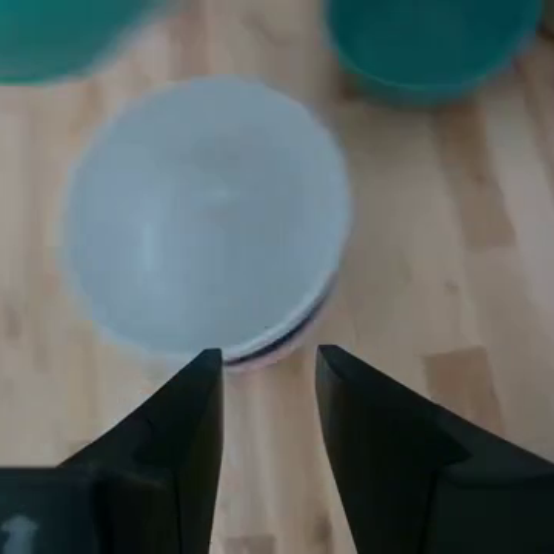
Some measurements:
How much is the width of the white bowl at (210, 213)?
[A] 29.5 centimetres
[B] 14.6 centimetres

[B] 14.6 centimetres

